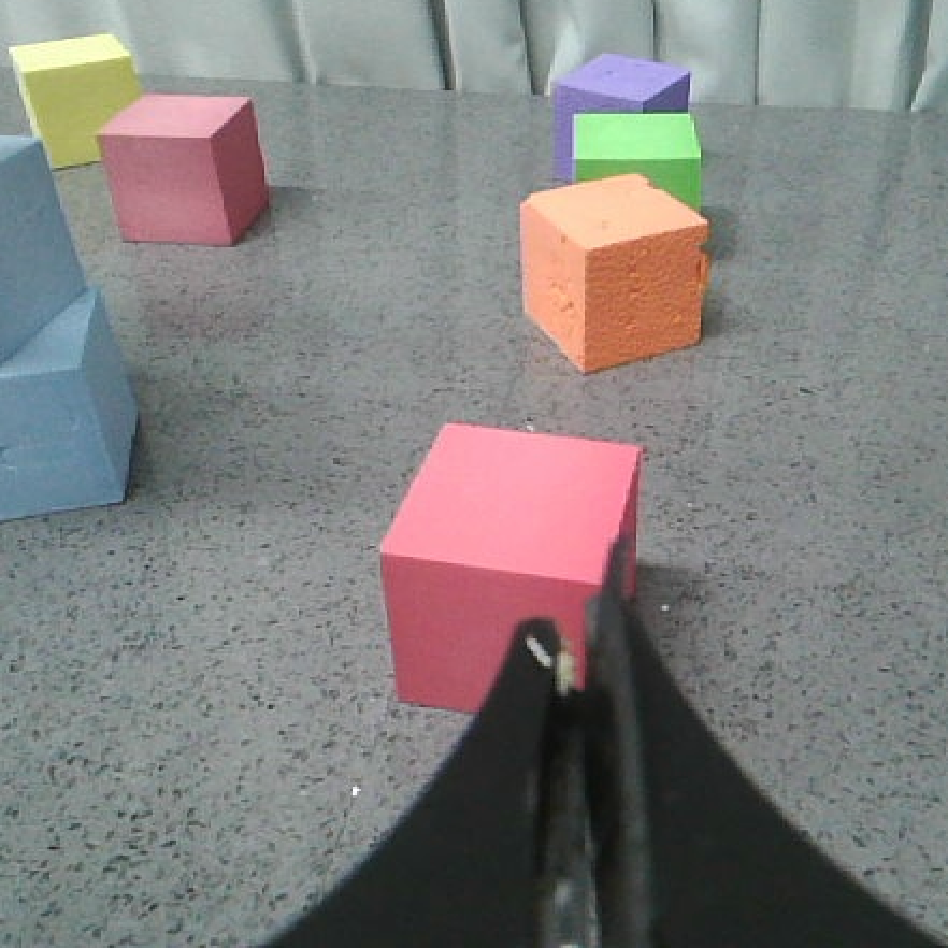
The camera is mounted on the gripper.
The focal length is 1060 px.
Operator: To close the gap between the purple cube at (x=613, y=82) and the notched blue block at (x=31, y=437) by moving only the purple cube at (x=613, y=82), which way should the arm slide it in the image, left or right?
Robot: left
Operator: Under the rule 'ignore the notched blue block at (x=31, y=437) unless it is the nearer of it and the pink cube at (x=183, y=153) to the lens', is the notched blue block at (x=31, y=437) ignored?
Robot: no
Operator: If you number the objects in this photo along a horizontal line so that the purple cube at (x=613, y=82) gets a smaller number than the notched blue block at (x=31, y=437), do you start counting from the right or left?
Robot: right
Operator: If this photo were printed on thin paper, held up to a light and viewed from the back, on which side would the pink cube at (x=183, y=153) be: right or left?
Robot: right
